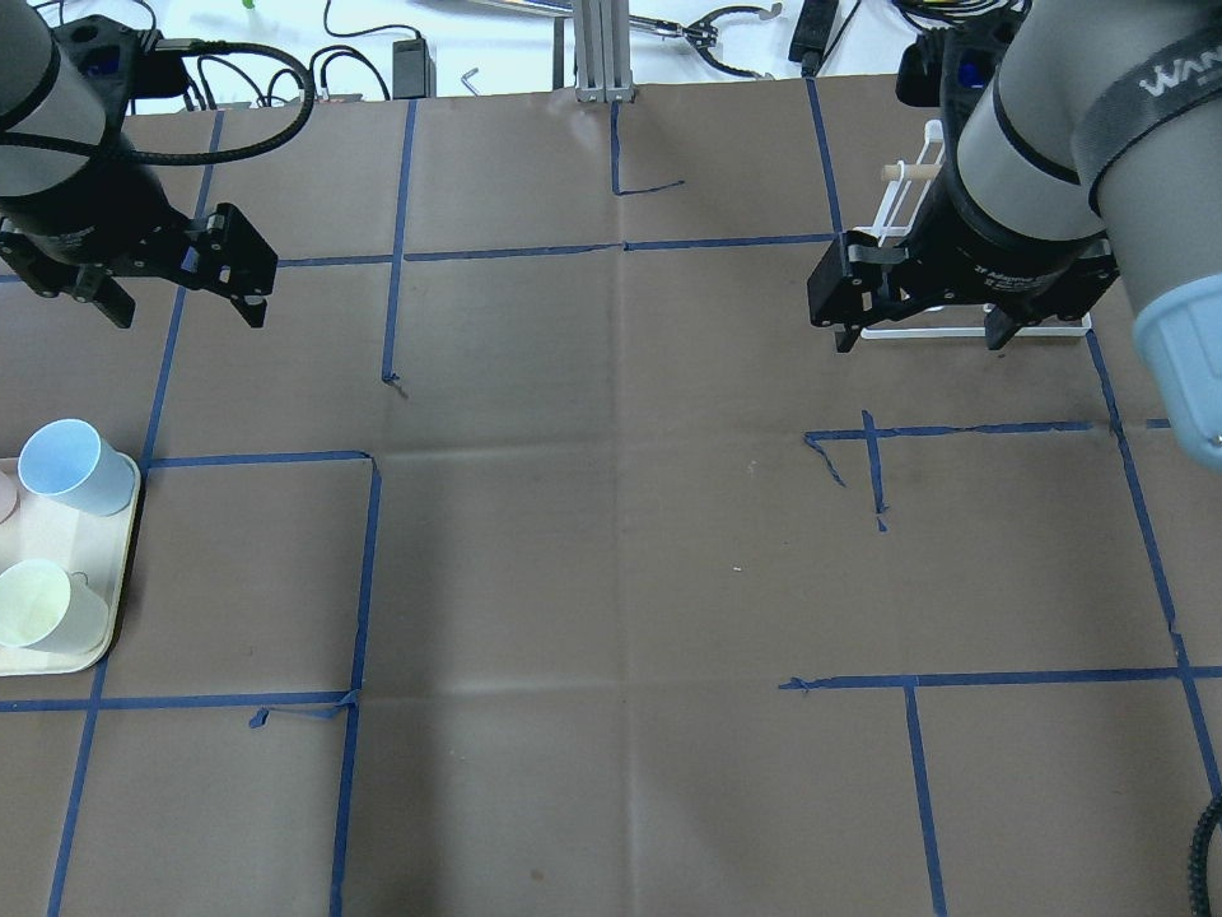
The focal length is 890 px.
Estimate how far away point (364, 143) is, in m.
1.068
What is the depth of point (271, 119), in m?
1.093
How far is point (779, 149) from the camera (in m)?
1.030
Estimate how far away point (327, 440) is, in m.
0.905
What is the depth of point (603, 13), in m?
0.954
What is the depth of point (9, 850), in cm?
76.1
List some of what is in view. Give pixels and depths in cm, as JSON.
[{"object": "aluminium frame post", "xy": [605, 74], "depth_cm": 103.2}, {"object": "black power adapter", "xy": [414, 71], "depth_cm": 120.3}]
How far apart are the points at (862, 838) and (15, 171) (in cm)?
72.9
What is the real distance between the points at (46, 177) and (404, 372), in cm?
51.3
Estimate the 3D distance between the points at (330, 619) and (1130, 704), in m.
0.711
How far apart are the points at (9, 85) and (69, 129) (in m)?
0.035
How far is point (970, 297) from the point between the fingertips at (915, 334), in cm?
12.3
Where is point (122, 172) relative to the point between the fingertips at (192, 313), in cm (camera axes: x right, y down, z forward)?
2.8, -5.1, -14.1
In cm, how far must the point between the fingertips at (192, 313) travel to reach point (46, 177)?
18.2
